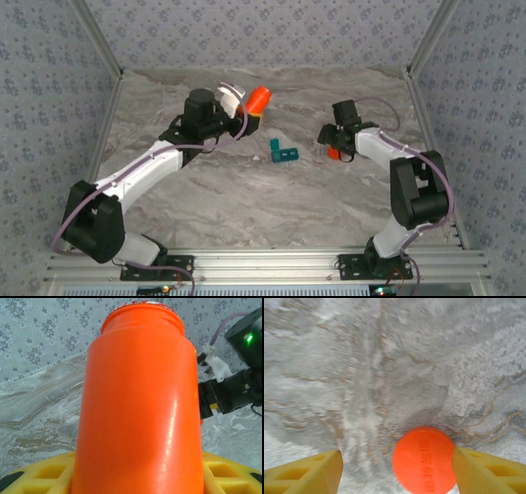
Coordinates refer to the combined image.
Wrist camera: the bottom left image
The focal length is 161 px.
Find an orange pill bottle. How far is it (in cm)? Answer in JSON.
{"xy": [139, 388], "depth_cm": 5.5}
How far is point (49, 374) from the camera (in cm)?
45.2
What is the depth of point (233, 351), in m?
0.61
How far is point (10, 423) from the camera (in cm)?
33.9
